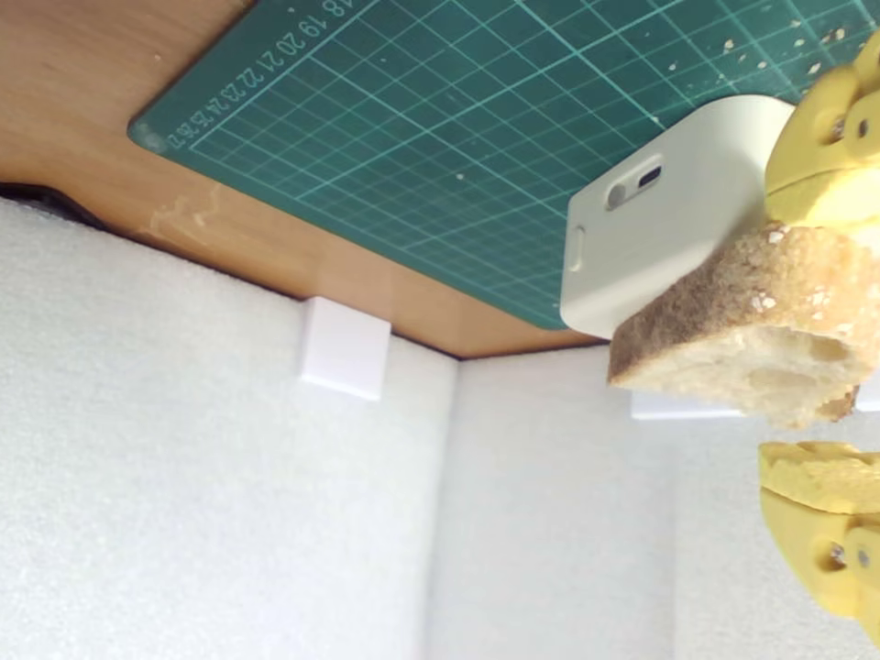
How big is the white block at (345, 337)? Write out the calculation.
True size ≈ 6.6 cm
Edge pixels: (331, 388), (354, 310)
Size in pixels = √((354 − 331)² + (388 − 310)²) = 81 px
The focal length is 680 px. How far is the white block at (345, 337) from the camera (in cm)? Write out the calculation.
Distance from the camera = focal length × true size / size in pixels = 680 × 6.6 / 81 = 55.4 cm
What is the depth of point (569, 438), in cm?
51.8
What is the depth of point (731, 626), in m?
0.403
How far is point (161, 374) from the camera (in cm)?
46.0
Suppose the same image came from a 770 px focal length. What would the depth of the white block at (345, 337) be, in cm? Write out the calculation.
Distance from the camera = focal length × true size / size in pixels = 770 × 6.6 / 81 = 62.7 cm
